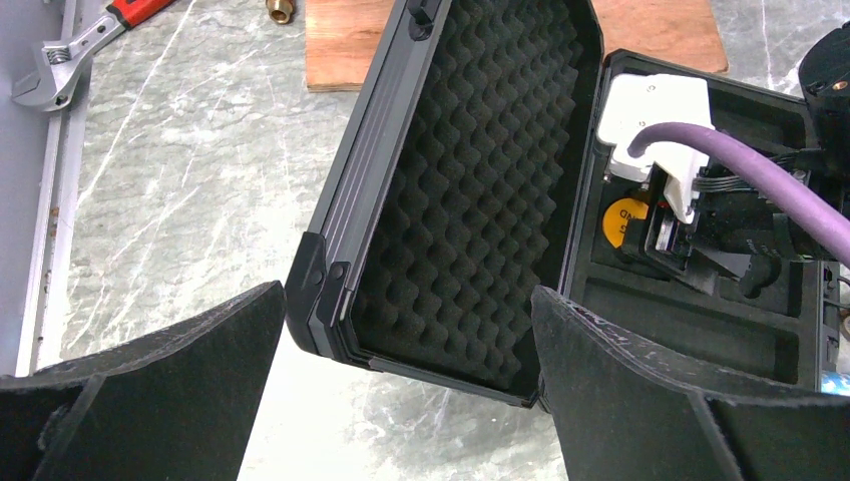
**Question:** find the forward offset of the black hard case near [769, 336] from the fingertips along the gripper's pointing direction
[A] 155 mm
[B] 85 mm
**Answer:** B

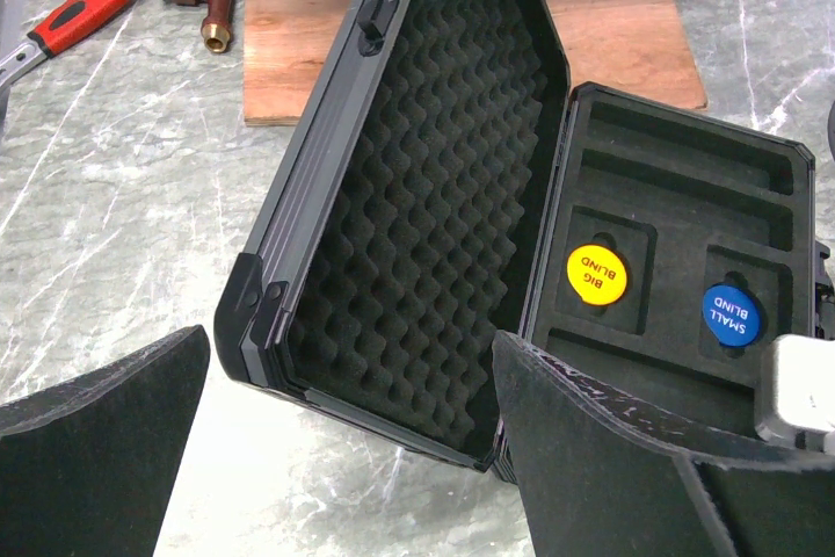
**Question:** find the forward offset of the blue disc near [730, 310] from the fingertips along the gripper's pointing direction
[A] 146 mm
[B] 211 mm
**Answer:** A

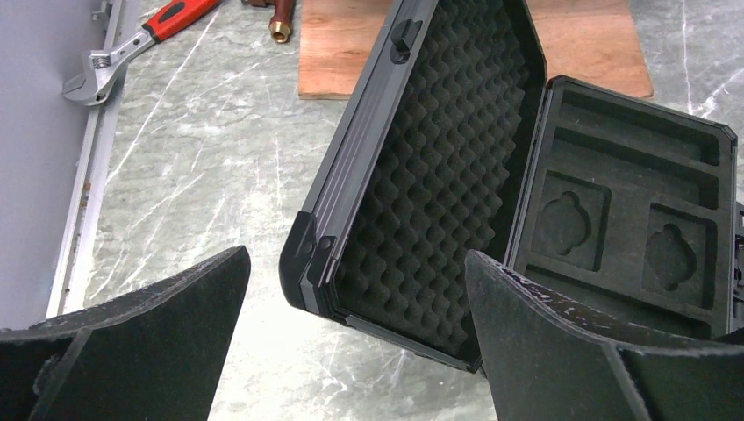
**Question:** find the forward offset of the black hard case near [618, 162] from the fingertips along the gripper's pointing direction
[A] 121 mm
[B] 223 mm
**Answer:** B

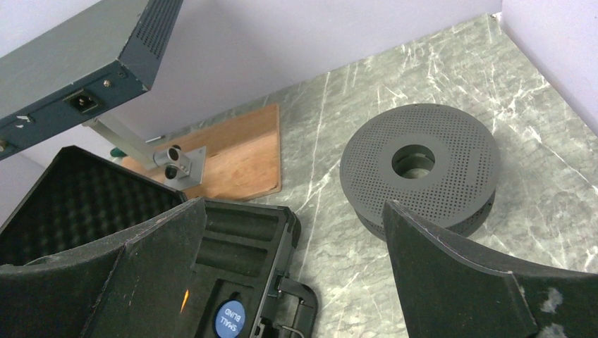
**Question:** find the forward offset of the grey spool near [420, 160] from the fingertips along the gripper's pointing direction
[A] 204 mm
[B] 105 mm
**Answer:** A

